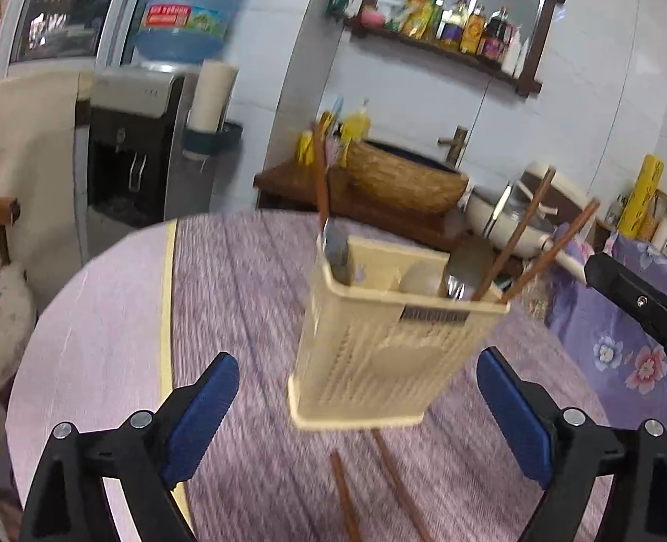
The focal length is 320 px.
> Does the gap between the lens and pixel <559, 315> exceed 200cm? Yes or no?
no
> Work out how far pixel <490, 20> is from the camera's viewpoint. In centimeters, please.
75.9cm
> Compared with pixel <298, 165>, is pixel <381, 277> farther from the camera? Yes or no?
no
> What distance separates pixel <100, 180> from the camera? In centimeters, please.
71.7cm
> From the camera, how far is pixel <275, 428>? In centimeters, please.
24.7cm
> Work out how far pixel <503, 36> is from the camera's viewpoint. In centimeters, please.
76.6cm
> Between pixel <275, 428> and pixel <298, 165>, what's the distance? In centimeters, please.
91.9cm
